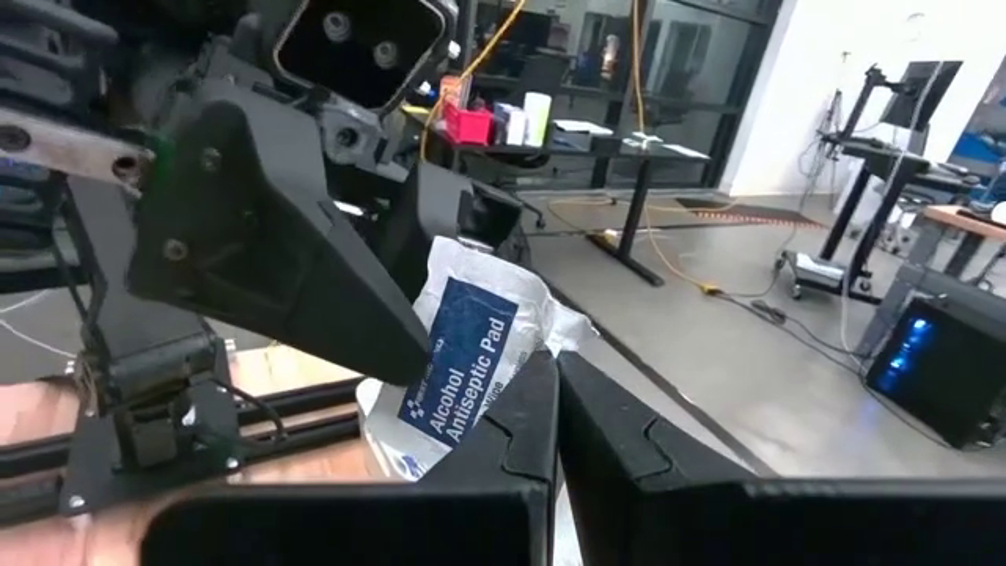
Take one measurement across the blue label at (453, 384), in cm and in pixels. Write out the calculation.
Actual span ≈ 3.5 cm
Endpoints: (434, 437), (489, 293)
Span in the image = √((489 − 434)² + (437 − 293)²) = 154 px
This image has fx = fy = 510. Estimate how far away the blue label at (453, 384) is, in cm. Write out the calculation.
Depth = focal length × actual span ÷ span in the image = 510 × 3.5 ÷ 154 = 11.6 cm
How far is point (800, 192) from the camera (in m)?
5.00
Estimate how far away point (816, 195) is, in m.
4.73
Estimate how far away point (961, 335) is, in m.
2.08
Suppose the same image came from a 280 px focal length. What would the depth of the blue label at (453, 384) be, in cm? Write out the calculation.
Depth = focal length × actual span ÷ span in the image = 280 × 3.5 ÷ 154 = 6.4 cm
